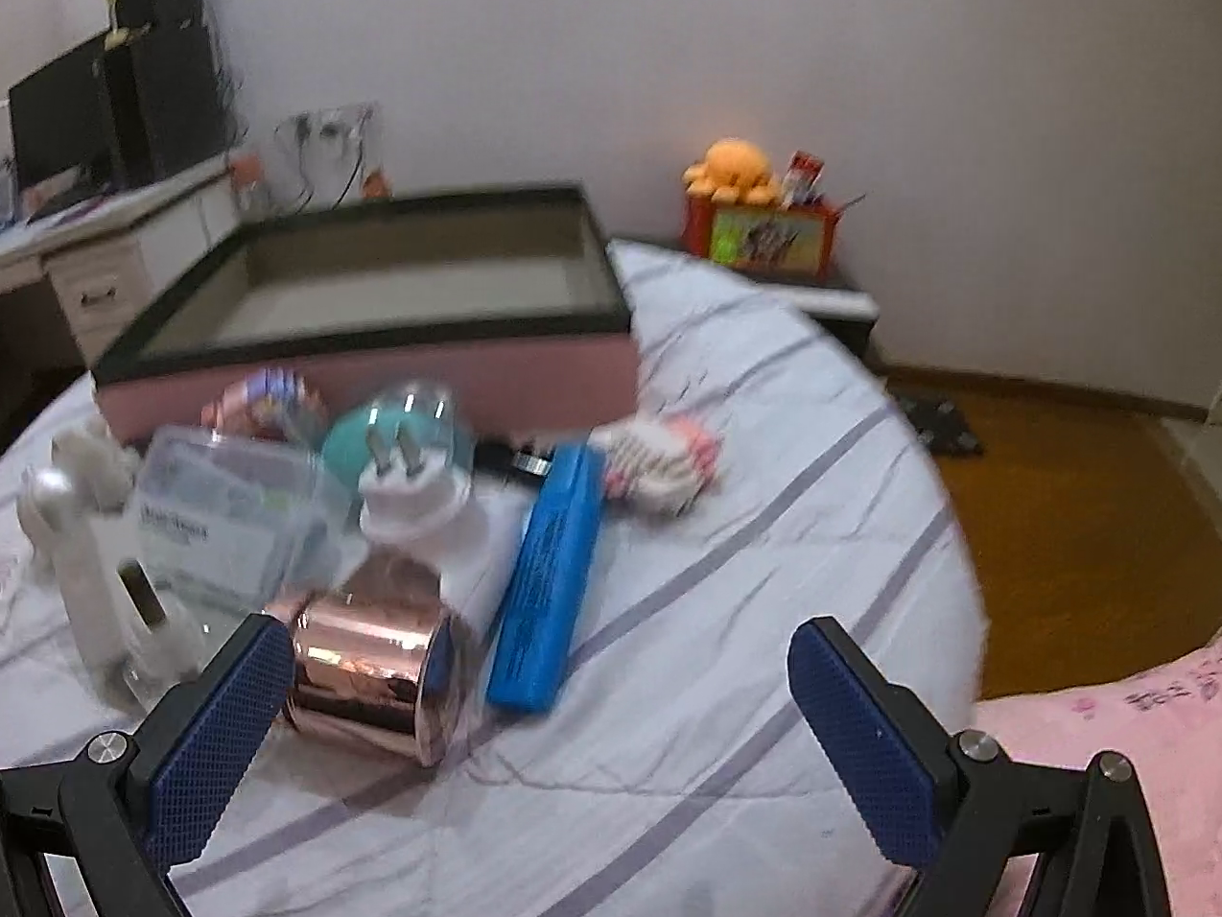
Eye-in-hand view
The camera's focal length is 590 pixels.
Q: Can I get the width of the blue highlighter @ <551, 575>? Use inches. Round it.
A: 1 in
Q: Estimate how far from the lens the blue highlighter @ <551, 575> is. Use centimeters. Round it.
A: 19 cm, roughly.
